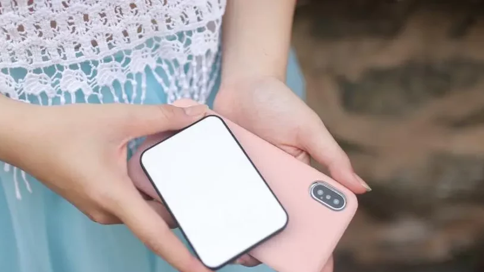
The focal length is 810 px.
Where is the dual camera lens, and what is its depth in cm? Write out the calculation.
Location: (327, 196)
Opposite edges: (311, 186), (343, 206)
Size in the image = √((343 − 311)² + (206 − 186)²) = 38 px
Physical size ≈ 2.6 cm
Depth = focal length × physical size / size in the image = 810 × 2.6 / 38 = 55.4 cm
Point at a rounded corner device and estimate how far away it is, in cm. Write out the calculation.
Location: (295, 204)
Opposite edges: (150, 142), (336, 244)
Size in the image = √((336 − 150)² + (244 − 142)²) = 212 px
Physical size ≈ 14.1 cm
Depth = focal length × physical size / size in the image = 810 × 14.1 / 212 = 53.9 cm
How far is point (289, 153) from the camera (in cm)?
57.8
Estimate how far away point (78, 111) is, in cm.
51.7
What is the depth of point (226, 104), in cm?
59.4
